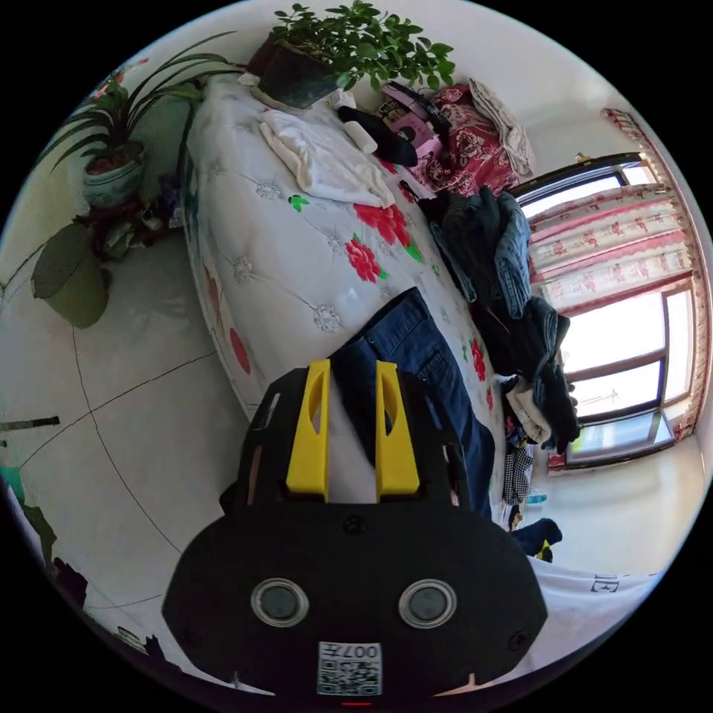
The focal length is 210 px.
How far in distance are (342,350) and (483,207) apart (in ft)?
2.468

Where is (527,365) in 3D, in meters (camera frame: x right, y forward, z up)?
(0.836, 0.855, -0.020)

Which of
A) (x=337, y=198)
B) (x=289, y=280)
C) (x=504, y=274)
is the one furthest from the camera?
(x=504, y=274)

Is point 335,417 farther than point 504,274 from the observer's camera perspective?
No

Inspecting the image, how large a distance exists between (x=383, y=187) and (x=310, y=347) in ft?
1.768

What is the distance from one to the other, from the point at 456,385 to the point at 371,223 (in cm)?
42.9

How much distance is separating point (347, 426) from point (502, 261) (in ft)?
2.335

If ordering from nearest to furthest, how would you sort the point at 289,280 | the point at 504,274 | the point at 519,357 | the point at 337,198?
the point at 289,280, the point at 337,198, the point at 504,274, the point at 519,357

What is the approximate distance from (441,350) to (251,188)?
1.537 ft

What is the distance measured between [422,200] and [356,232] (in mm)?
637

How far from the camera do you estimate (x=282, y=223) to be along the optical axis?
0.263 m

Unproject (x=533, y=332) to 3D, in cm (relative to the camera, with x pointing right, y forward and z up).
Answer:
(81.5, 78.4, 13.6)

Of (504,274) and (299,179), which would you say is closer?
(299,179)

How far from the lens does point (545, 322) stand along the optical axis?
751 mm

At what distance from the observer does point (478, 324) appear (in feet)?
2.922

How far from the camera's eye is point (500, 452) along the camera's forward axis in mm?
914

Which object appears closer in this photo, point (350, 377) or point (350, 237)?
point (350, 377)

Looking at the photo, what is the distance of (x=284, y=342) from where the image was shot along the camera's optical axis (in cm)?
26.2

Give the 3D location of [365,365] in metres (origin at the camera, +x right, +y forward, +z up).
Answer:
(0.005, 0.275, -0.005)

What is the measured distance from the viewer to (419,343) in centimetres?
38.7

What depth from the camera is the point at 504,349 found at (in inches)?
34.89

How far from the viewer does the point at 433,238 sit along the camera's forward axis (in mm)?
743

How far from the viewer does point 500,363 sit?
3.097 feet
